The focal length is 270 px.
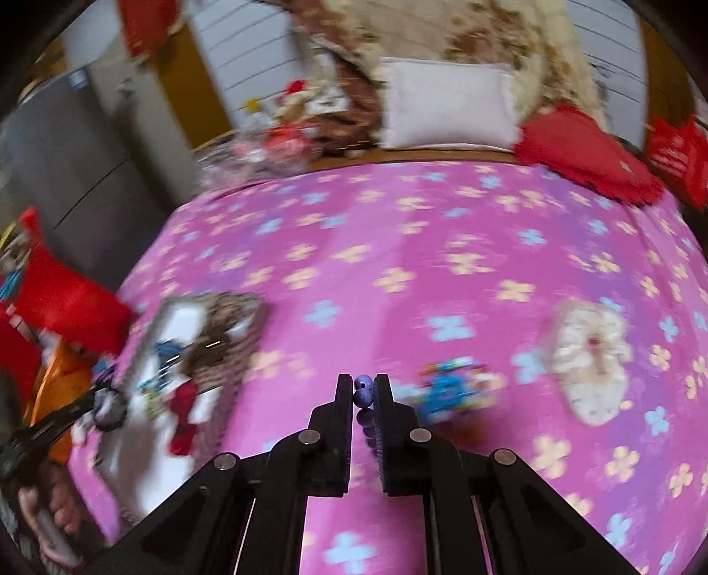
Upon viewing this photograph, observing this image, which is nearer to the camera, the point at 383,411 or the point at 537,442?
the point at 383,411

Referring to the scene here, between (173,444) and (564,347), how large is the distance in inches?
16.87

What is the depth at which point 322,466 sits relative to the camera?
70 millimetres

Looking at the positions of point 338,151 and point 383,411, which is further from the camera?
point 338,151

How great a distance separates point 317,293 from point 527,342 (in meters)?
0.25

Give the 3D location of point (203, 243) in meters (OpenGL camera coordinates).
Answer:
(-0.348, 0.159, -0.537)

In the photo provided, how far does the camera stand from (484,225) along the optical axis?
13.82 inches

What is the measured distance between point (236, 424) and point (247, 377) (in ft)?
0.19

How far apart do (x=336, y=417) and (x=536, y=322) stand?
25.4 cm

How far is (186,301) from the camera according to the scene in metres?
0.38

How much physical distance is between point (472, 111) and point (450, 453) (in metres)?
0.83

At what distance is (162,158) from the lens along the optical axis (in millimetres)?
1095

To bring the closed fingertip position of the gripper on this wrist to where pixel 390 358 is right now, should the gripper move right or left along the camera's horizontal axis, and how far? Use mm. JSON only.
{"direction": "right", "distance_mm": 32}

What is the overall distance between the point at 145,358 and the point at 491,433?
48.4 cm

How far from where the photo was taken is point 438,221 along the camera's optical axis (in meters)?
0.38

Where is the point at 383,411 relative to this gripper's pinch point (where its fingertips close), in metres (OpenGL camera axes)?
(0.008, 0.002, 0.036)

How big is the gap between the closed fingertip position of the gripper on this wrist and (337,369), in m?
0.15

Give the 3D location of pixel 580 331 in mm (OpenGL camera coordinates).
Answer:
(208, -17, -190)

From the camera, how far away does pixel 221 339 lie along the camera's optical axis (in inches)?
12.05

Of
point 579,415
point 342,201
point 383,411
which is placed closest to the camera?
point 383,411

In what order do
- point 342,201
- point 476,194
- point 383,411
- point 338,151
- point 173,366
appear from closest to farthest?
1. point 383,411
2. point 173,366
3. point 476,194
4. point 342,201
5. point 338,151

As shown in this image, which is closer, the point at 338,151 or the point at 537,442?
the point at 537,442

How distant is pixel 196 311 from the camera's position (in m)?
0.39

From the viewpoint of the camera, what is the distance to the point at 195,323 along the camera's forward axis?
371 mm

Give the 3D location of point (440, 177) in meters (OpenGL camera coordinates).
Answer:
(0.161, 0.265, -0.463)

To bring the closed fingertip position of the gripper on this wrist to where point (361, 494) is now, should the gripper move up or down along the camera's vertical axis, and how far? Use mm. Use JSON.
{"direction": "down", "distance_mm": 115}

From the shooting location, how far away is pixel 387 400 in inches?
3.92
